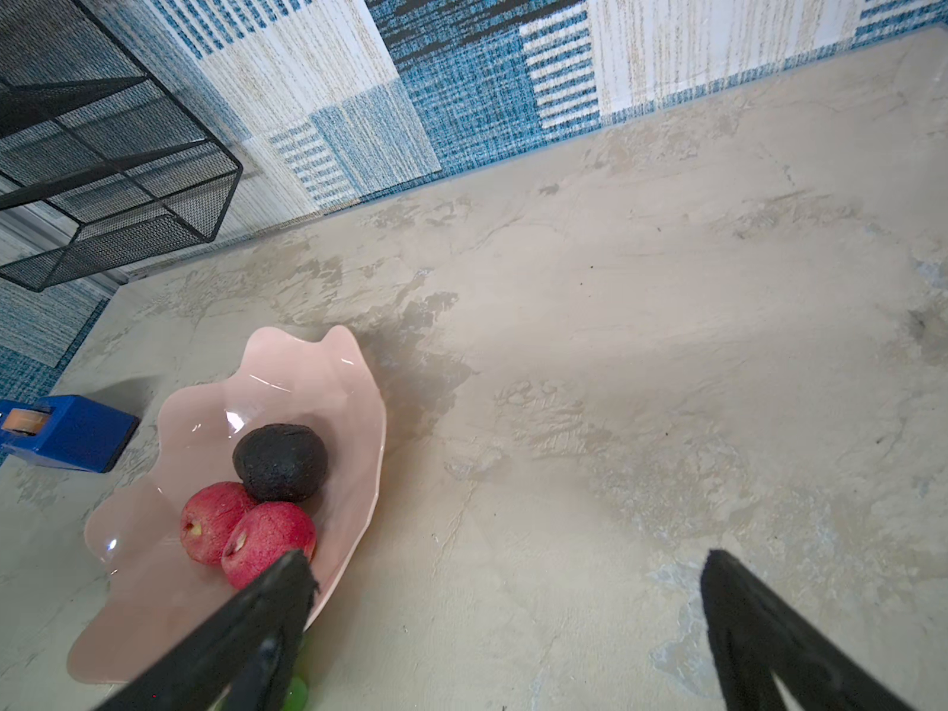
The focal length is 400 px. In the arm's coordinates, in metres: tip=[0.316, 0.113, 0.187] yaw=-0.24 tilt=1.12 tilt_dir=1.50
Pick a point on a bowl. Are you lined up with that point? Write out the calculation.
Bowl: pixel (297, 381)
Going straight down, the gripper lands at: (603, 622)
Offset right in the picture ≈ -0.244 m
Offset up in the picture ≈ 0.178 m
Picture right, in the arm's axes = (cos(yaw), sin(yaw)) = (cos(-0.24), sin(-0.24)) = (0.971, -0.238)
Picture up, in the arm's axes = (-sin(yaw), cos(yaw)) = (0.238, 0.971)
Move = offset right * picture right + offset up * picture up = -0.244 * (0.971, -0.238) + 0.178 * (0.238, 0.971) = (-0.195, 0.231) m
Target = tip + move = (0.316, 0.113) + (-0.195, 0.231) = (0.121, 0.344) m
Distance to move = sqrt((-0.195)^2 + 0.231^2) = 0.302 m
Lined up (within 0.02 m)? 0.302 >= 0.02, so no
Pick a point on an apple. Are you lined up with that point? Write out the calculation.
Apple: pixel (273, 529)
Going straight down, the gripper lands at: (603, 622)
Offset right in the picture ≈ -0.202 m
Offset up in the picture ≈ 0.051 m
Picture right, in the arm's axes = (cos(yaw), sin(yaw)) = (cos(-0.24), sin(-0.24)) = (0.971, -0.238)
Picture up, in the arm's axes = (-sin(yaw), cos(yaw)) = (0.238, 0.971)
Move = offset right * picture right + offset up * picture up = -0.202 * (0.971, -0.238) + 0.051 * (0.238, 0.971) = (-0.184, 0.098) m
Target = tip + move = (0.316, 0.113) + (-0.184, 0.098) = (0.132, 0.211) m
Distance to move = sqrt((-0.184)^2 + 0.098^2) = 0.208 m
Lined up (within 0.02 m)? 0.208 >= 0.02, so no
